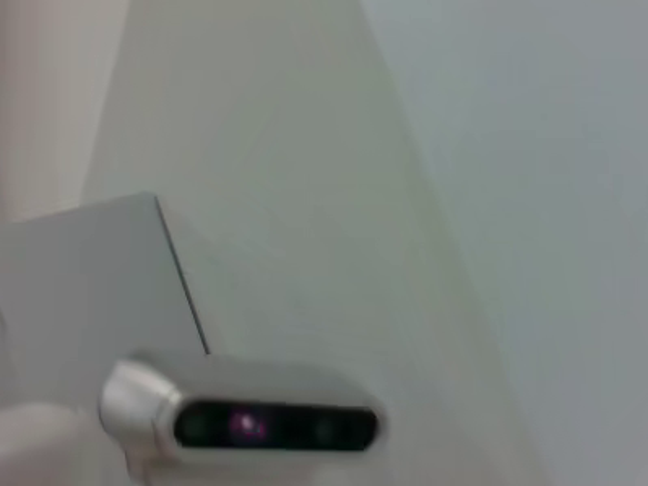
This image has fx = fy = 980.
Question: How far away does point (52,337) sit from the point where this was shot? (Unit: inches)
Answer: Maybe 65.5 inches.

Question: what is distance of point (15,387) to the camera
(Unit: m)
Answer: That's 1.641 meters.

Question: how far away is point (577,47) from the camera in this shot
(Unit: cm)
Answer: 61.5 centimeters or so.

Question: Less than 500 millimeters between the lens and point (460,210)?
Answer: No

